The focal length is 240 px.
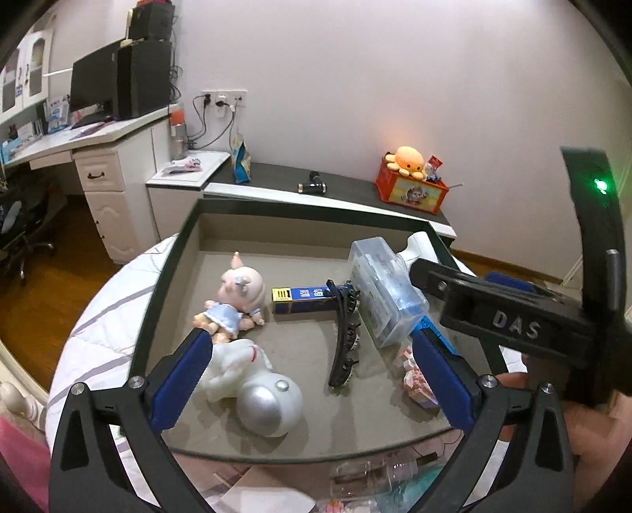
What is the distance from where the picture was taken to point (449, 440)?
0.468ft

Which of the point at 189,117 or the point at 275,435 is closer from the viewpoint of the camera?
the point at 275,435

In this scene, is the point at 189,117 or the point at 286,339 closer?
the point at 286,339

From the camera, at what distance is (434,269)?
0.410 feet

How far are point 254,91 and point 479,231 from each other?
5.418ft

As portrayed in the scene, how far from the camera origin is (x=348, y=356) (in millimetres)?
195

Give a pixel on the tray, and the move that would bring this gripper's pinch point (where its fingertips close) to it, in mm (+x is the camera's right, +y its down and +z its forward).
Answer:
[284,208], offset (-28, -89, 124)

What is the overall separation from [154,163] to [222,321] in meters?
1.107

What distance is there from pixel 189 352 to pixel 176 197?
41.33 inches

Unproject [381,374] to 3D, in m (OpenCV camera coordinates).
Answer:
(0.061, 0.098, 0.186)

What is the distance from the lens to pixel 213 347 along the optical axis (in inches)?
5.32

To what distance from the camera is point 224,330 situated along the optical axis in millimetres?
167

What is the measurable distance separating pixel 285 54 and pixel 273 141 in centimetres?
46.5

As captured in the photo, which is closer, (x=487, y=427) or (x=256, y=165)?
(x=487, y=427)

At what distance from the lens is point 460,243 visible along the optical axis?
1.493 m

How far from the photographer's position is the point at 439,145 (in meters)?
1.070

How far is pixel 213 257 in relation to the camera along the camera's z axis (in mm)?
252

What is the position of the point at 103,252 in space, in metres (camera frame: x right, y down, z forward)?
(-1.239, -0.045, 1.065)
